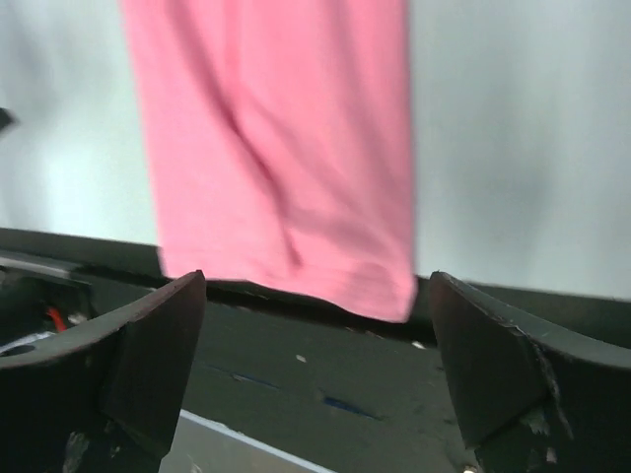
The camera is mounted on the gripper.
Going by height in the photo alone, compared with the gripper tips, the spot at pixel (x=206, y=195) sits higher.
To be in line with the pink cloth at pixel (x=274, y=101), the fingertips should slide 1 inch to the left.
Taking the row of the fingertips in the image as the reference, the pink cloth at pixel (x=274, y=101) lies above it.
